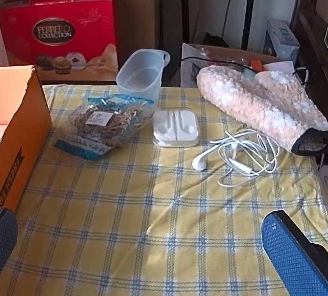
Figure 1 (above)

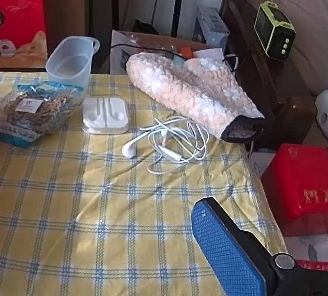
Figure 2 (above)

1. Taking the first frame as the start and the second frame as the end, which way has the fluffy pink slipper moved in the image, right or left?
Left.
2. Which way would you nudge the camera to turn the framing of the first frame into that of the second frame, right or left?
Right.
